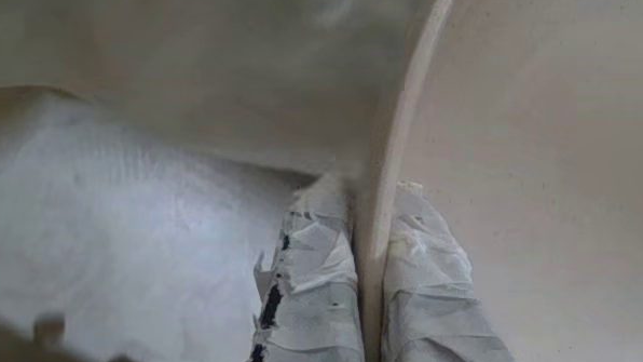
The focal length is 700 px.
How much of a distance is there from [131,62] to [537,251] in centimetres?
18.4

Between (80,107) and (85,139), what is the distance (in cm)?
2.8

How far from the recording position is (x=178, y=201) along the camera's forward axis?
2.174ft

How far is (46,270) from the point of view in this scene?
61.8 centimetres

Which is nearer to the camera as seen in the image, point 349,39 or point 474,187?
point 474,187

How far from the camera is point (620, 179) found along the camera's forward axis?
0.614ft

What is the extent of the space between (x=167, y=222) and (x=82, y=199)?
0.264 feet

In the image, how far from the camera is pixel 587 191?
7.22 inches

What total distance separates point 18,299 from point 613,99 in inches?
22.15

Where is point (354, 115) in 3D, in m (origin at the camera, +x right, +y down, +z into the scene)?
(0.012, -0.023, 0.257)

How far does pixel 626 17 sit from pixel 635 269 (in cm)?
6.6

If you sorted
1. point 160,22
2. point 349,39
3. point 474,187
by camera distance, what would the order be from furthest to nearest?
point 160,22 > point 349,39 > point 474,187

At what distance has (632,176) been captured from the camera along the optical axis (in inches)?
7.42

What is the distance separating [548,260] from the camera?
180 mm

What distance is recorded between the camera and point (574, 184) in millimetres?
182

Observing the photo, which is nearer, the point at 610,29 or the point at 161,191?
the point at 610,29

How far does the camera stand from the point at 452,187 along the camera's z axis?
0.165 metres

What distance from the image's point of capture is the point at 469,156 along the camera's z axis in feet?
0.547

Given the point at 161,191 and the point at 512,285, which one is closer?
the point at 512,285

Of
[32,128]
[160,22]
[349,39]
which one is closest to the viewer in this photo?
[349,39]

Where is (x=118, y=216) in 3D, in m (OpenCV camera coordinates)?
(-0.186, 0.034, 0.640)

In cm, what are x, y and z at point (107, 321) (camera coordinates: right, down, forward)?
(-20.1, 13.2, 64.7)

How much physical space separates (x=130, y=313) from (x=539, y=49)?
560 mm
